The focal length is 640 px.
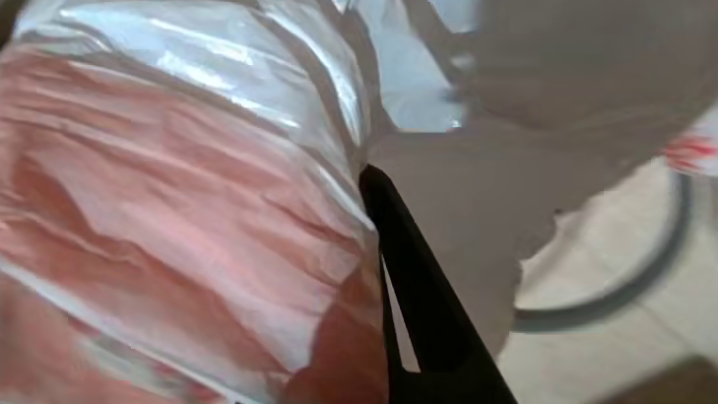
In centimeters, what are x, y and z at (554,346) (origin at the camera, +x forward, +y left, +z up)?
(63.6, -18.8, -14.1)

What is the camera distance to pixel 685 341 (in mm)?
605

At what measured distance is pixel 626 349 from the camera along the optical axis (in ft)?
2.040

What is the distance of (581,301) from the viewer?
1.995 feet

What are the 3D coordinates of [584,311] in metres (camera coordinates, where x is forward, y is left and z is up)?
(0.612, -0.208, -0.103)

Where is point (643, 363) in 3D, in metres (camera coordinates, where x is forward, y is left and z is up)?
(0.624, -0.267, -0.153)

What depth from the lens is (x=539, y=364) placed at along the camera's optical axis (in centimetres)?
65.0

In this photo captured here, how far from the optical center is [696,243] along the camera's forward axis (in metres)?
0.561

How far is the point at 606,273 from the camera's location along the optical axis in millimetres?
591

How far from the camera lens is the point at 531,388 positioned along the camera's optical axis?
0.665 meters

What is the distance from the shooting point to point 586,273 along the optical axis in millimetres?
595

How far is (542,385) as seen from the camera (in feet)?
2.170
